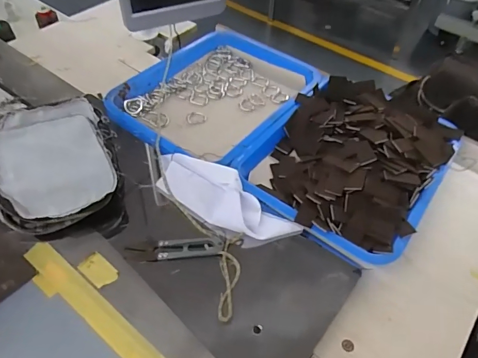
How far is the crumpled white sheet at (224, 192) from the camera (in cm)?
47.0
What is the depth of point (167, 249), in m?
0.423
